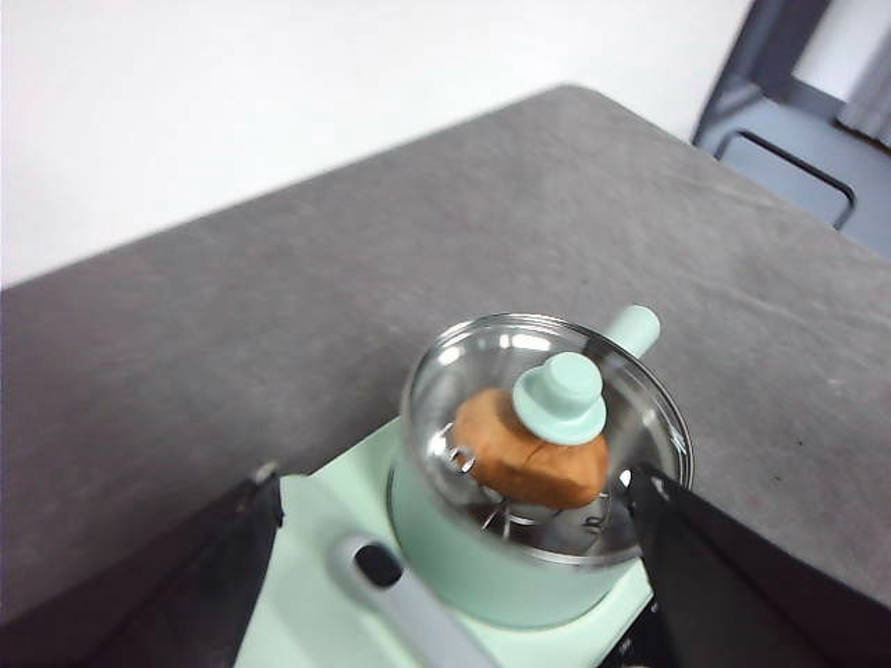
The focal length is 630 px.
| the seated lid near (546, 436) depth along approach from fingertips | 17 centimeters |
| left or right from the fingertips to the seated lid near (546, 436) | Right |
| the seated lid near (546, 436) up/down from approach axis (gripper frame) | 9 centimeters down |
